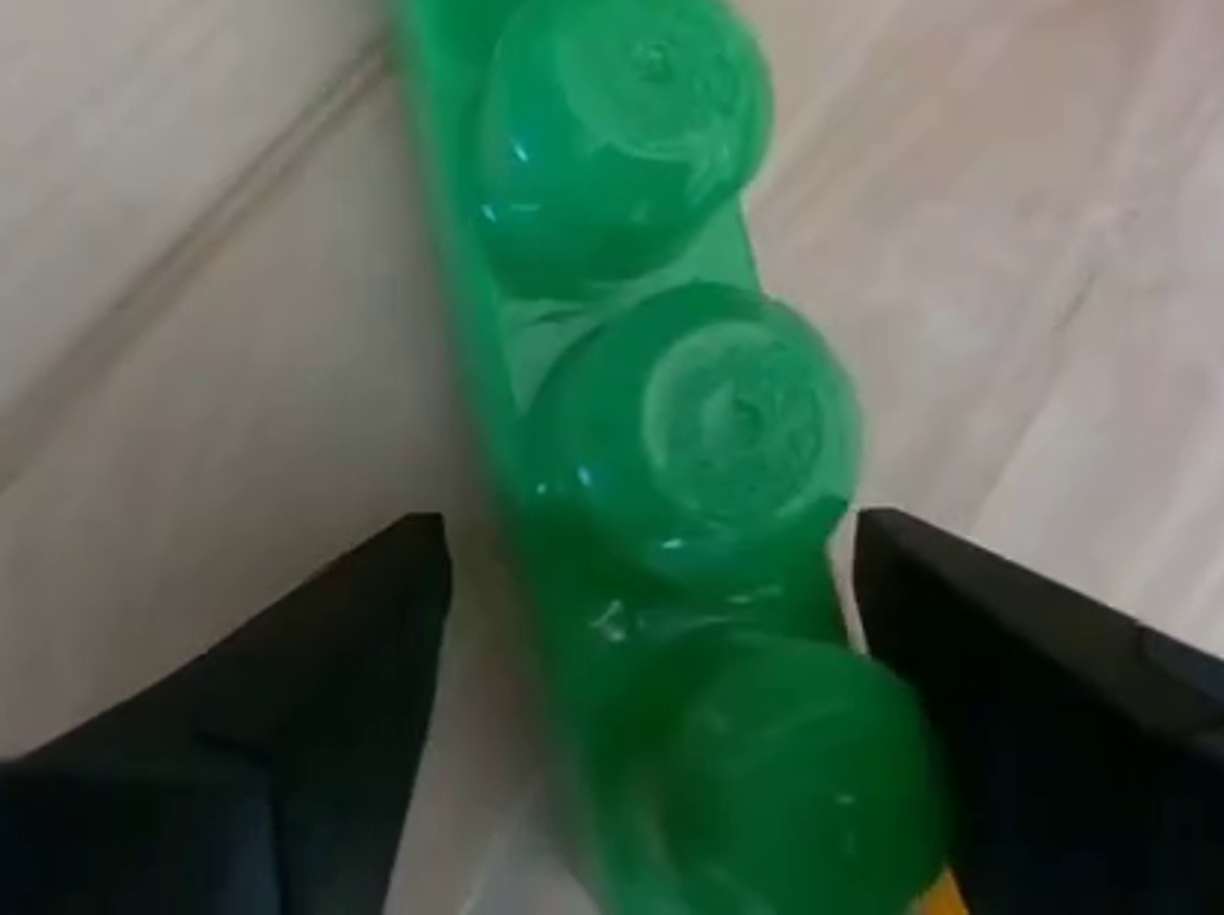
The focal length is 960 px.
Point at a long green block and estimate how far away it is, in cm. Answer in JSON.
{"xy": [626, 356], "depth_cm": 7.9}
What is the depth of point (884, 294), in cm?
11.9
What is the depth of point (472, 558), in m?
0.104
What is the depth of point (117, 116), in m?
0.103
